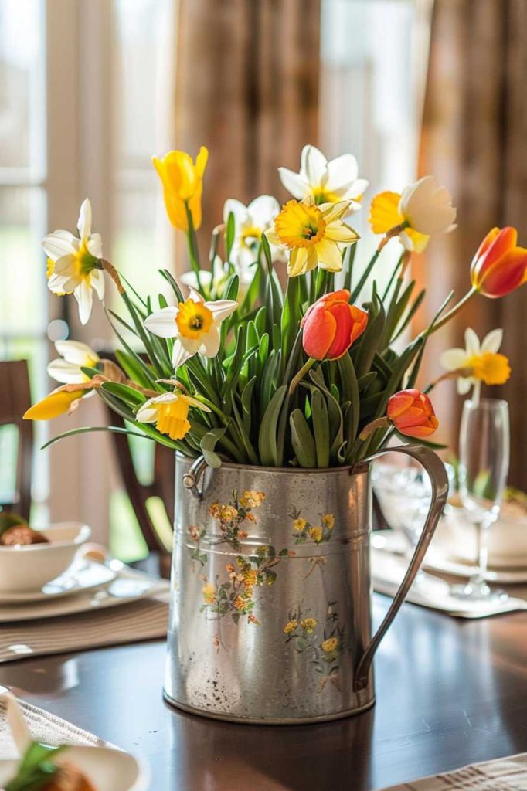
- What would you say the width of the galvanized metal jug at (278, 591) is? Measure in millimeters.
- 216 mm
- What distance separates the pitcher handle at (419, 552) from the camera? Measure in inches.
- 53.7 in
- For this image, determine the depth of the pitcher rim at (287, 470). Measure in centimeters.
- 135.2 cm
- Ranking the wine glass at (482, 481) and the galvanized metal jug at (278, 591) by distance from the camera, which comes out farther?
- the wine glass
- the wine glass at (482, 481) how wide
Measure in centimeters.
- 4.9 cm
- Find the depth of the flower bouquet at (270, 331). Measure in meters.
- 1.441 m
